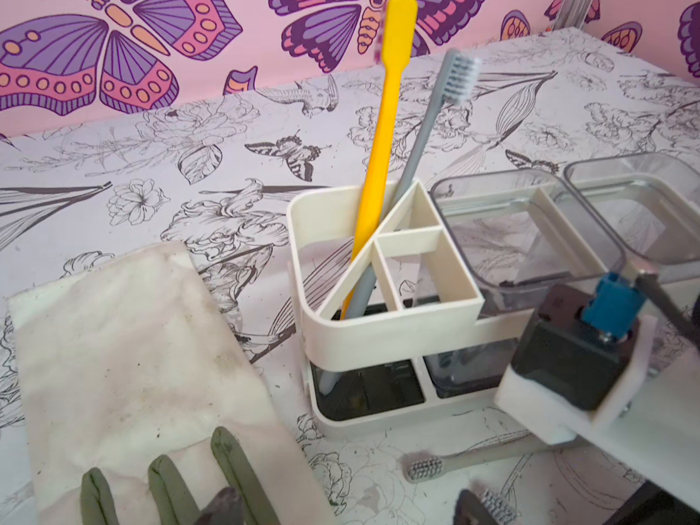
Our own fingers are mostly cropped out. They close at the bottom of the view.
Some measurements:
the soiled glove near x=134, y=371 left-right relation to gripper - left
fingertip aim correction toward the yellow brush near x=368, y=193 - right 1.0 cm, up 4.9 cm
sideways alignment to the holder near x=385, y=324 - right 1.4 cm
the holder near x=385, y=324 distance from lens - 14.2 cm
